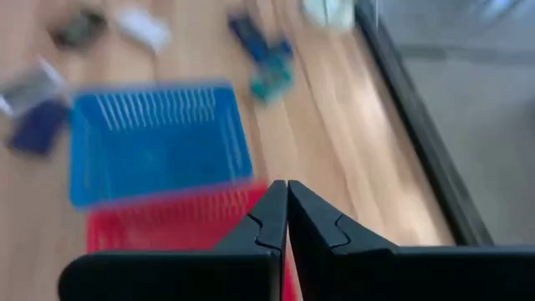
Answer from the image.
Would the white charger block at 142,26 appear on the left or right if this photo were shown unmirrored?
Answer: Left
To set a sponge in the same half of the image as the white charger block at 142,26, should the robot put it in the right or left half?
Answer: Left
